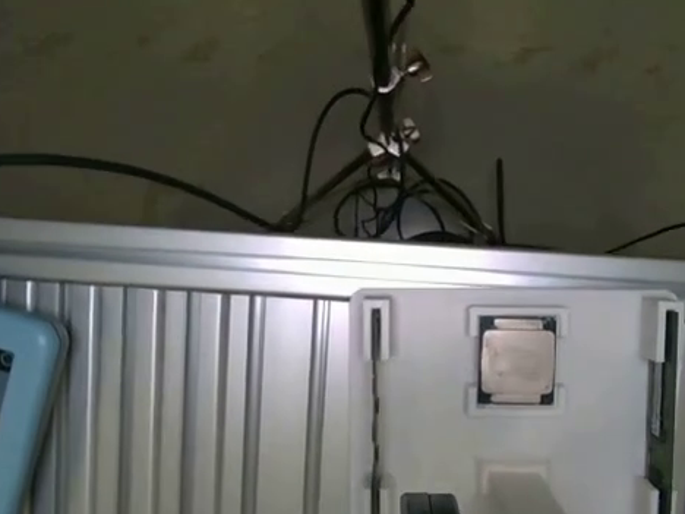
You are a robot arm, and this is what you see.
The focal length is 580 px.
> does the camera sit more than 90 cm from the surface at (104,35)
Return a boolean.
true
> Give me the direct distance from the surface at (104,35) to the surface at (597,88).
about 104 cm
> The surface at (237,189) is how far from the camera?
about 123 cm
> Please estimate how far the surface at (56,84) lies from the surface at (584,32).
about 112 cm
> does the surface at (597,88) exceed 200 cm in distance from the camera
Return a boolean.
false
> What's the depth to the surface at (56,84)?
about 128 cm
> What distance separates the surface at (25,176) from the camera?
about 127 cm
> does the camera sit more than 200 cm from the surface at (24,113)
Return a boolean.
false
